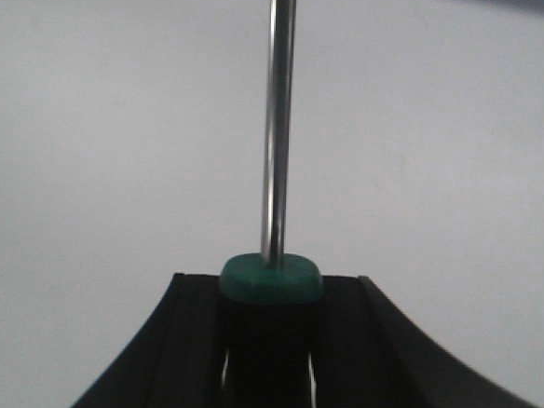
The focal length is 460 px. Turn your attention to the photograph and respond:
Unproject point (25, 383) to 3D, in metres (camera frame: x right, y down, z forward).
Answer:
(-0.163, 0.119, 0.313)

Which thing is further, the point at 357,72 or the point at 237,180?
the point at 357,72

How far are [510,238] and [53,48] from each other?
40.6 cm

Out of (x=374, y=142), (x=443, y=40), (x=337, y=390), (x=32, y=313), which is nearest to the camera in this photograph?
(x=337, y=390)

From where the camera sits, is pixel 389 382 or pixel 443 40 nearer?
pixel 389 382

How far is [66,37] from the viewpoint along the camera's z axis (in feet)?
1.326

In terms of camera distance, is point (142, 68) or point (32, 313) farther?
point (142, 68)

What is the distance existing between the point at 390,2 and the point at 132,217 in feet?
0.982

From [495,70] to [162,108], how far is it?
0.288m

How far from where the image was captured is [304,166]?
1.207 ft

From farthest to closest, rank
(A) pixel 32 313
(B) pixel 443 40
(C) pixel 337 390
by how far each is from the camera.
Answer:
(B) pixel 443 40, (A) pixel 32 313, (C) pixel 337 390

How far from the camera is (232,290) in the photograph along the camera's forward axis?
0.340 feet

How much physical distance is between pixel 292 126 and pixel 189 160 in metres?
0.089

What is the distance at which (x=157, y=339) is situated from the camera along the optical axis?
88 mm

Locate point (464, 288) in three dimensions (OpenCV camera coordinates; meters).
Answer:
(0.139, 0.061, 0.338)

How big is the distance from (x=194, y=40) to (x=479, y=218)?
0.281 meters

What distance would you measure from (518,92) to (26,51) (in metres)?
0.424

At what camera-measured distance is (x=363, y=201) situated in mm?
359

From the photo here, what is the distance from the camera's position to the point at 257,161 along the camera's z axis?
0.369 meters

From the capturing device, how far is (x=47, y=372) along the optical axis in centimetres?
31.5

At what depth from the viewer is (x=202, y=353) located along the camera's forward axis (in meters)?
0.083

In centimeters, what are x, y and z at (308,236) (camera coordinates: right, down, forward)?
(2.8, 2.4, 34.9)

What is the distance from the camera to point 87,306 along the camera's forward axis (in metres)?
0.329
